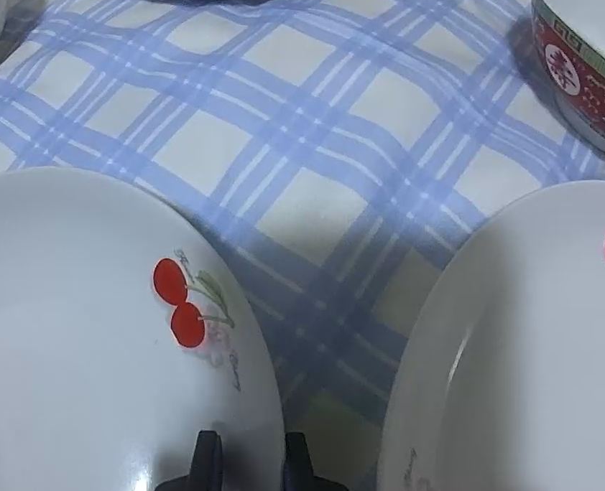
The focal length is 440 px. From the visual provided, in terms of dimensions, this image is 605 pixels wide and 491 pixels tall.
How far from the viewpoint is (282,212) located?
153 millimetres

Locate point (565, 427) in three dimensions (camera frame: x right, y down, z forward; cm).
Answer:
(9.2, 5.6, 12.2)

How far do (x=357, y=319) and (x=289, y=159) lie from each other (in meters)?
0.063

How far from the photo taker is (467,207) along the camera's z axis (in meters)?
0.156

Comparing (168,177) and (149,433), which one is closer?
(149,433)

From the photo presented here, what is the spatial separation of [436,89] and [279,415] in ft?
0.480

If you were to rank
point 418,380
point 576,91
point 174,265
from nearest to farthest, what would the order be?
point 418,380, point 174,265, point 576,91

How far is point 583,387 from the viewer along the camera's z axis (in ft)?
0.417

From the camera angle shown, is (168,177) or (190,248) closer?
(190,248)

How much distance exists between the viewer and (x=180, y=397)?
0.126 meters

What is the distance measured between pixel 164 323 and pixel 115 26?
17.4 cm

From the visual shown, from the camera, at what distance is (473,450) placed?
0.387ft

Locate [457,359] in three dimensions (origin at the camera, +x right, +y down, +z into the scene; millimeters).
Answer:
(44, 31, 117)

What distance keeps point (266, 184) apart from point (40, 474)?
13.1cm

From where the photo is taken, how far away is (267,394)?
10.9cm

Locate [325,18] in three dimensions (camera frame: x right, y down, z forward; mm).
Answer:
(13, -110, 192)

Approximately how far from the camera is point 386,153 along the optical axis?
6.39 inches

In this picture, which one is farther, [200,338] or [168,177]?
[168,177]

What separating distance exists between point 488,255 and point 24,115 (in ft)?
0.687

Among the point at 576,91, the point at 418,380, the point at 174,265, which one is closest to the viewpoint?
the point at 418,380

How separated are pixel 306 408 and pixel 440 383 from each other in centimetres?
4.2

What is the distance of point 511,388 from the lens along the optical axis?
128 millimetres

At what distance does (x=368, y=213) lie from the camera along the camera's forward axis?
6.03 inches
